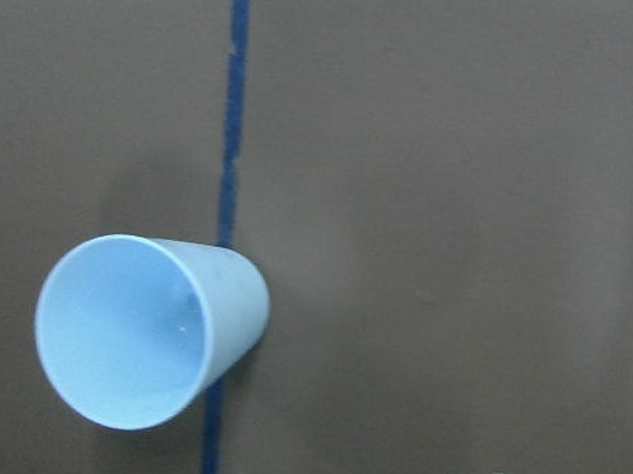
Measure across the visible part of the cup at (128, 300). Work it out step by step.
True size ≈ 7.7 cm
Endpoints: (78, 246), (207, 385)
Size in pixels = sqrt((207 - 78)^2 + (385 - 246)^2) = 190 px
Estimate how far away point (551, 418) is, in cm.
30.8
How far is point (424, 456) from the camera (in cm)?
32.0
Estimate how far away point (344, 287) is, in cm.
32.8
